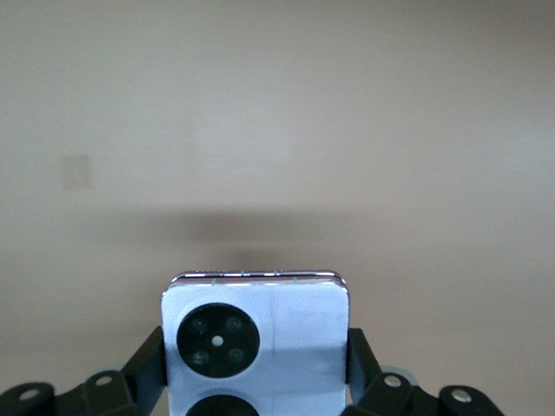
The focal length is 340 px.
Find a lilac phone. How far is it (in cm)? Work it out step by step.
Position in the image: (257, 342)
Edges: (165, 343), (346, 343)
Size in pixels = 346 − 165 = 181 px
Physical size ≈ 7.3 cm
Depth = focal length × physical size ÷ size in pixels = 340 × 7.3 ÷ 181 = 13.7 cm
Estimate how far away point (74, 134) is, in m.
0.282
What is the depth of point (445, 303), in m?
0.351
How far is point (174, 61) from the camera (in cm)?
28.8
